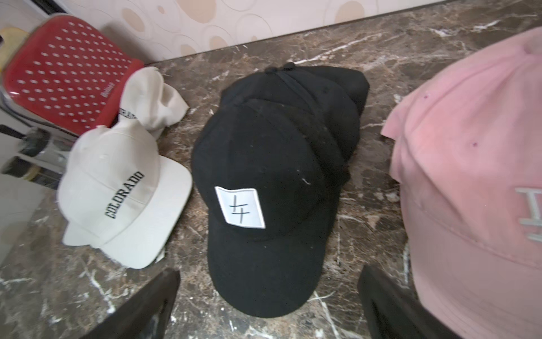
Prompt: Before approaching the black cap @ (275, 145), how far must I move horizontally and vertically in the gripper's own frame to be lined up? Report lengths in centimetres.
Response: 0.4cm right, 2.8cm up

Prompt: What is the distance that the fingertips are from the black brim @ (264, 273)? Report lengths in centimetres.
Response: 13.4cm

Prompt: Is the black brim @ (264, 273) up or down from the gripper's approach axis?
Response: down

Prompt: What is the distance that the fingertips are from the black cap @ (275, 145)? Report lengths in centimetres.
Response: 10.6cm

